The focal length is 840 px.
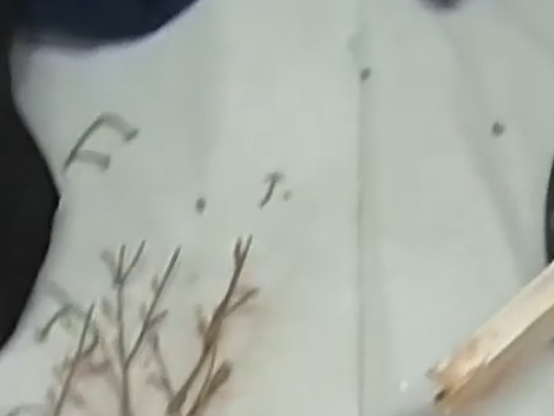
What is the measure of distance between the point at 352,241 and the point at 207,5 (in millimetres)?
151

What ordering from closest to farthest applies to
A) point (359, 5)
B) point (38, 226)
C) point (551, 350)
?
point (551, 350) → point (38, 226) → point (359, 5)

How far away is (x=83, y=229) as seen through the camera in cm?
41.5

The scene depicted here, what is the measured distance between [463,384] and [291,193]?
0.15 m

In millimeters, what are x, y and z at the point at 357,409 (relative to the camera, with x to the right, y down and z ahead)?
(35, 88, 366)

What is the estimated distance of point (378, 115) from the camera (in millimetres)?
421

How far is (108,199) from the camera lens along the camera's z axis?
0.42m

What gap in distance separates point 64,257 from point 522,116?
0.23m

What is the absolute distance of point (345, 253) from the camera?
396mm

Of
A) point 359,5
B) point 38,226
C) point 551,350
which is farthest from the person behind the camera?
point 359,5

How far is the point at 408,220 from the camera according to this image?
40.0 cm

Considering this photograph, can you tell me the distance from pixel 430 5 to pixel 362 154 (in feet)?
0.30

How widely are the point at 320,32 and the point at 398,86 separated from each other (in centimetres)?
5.1

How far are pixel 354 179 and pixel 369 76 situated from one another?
0.06 meters

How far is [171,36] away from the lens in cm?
44.6

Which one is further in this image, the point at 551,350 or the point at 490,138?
the point at 490,138

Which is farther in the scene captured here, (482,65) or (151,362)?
(482,65)

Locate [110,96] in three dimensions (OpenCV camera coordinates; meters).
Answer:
(-0.083, -0.056, 0.439)

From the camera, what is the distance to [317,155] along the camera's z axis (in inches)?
16.43

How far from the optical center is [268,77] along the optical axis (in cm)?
43.6

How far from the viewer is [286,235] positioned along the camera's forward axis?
403mm

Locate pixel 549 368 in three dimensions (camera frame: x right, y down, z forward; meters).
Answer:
(0.121, 0.071, 0.361)
